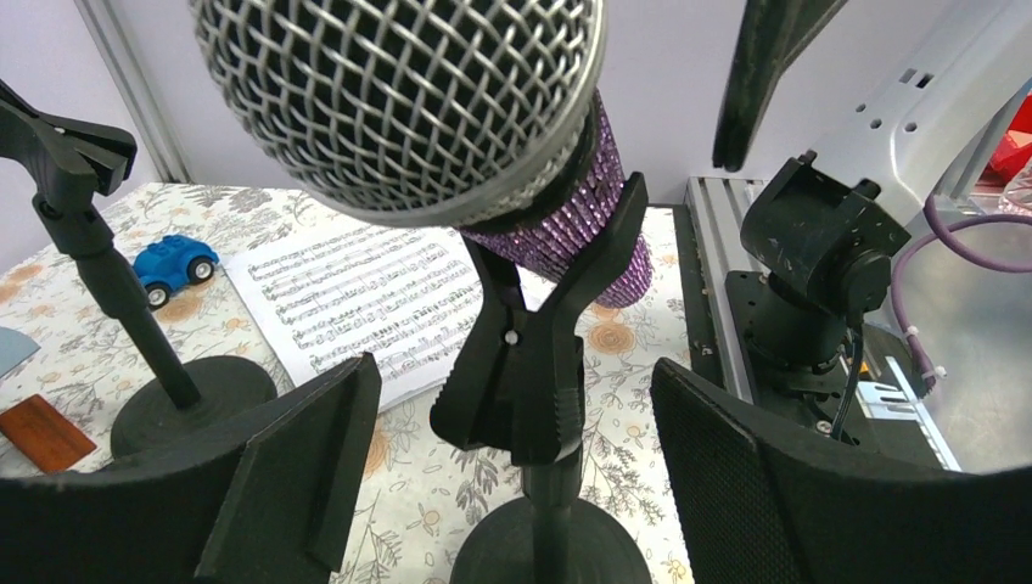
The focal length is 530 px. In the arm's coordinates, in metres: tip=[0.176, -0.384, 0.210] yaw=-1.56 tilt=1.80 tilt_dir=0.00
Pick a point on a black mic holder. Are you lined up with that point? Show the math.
Black mic holder: at (529, 378)
Going straight down, the gripper lands at: (510, 363)
Gap right in the picture: about 0.006 m
Gap up in the picture: about -0.015 m
Picture right, in the arm's axes = (cos(yaw), sin(yaw)) = (cos(-1.56), sin(-1.56)) = (0.011, -1.000)
Picture up, in the arm's axes = (-sin(yaw), cos(yaw)) = (1.000, 0.011)
Move = gap right * picture right + gap up * picture up = 0.006 * (0.011, -1.000) + (-0.015) * (1.000, 0.011) = (-0.015, -0.006) m
Target = tip + move = (0.176, -0.384) + (-0.015, -0.006) = (0.161, -0.390) m
Length of the move = sqrt((-0.015)^2 + (-0.006)^2) = 0.016 m
Lined up (within 0.02 m)? 0.016 < 0.02, so yes
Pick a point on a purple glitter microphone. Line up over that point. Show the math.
Purple glitter microphone: at (403, 99)
Going straight down, the gripper lands at: (510, 363)
Gap right in the picture: about -0.008 m
Gap up in the picture: about -0.048 m (measured parallel to the ground, though from here the point appears above the landing spot)
Picture right, in the arm's axes = (cos(yaw), sin(yaw)) = (cos(-1.56), sin(-1.56)) = (0.011, -1.000)
Picture up, in the arm's axes = (-sin(yaw), cos(yaw)) = (1.000, 0.011)
Move = gap right * picture right + gap up * picture up = -0.008 * (0.011, -1.000) + (-0.048) * (1.000, 0.011) = (-0.048, 0.007) m
Target = tip + move = (0.176, -0.384) + (-0.048, 0.007) = (0.128, -0.377) m
Length of the move = sqrt((-0.048)^2 + 0.007^2) = 0.049 m
Lined up before moving (within 0.02 m)? 0.049 >= 0.02, so no
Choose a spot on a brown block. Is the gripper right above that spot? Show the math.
Brown block: at (43, 431)
Going straight down, the gripper lands at: (510, 363)
Gap right in the picture: about -0.341 m
Gap up in the picture: about 0.129 m (measured parallel to the ground, though from here the point appears below the landing spot)
Picture right, in the arm's axes = (cos(yaw), sin(yaw)) = (cos(-1.56), sin(-1.56)) = (0.011, -1.000)
Picture up, in the arm's axes = (-sin(yaw), cos(yaw)) = (1.000, 0.011)
Move = gap right * picture right + gap up * picture up = -0.341 * (0.011, -1.000) + 0.129 * (1.000, 0.011) = (0.125, 0.342) m
Target = tip + move = (0.176, -0.384) + (0.125, 0.342) = (0.301, -0.042) m
Length of the move = sqrt(0.125^2 + 0.342^2) = 0.364 m
Lined up (within 0.02 m)? 0.364 >= 0.02, so no
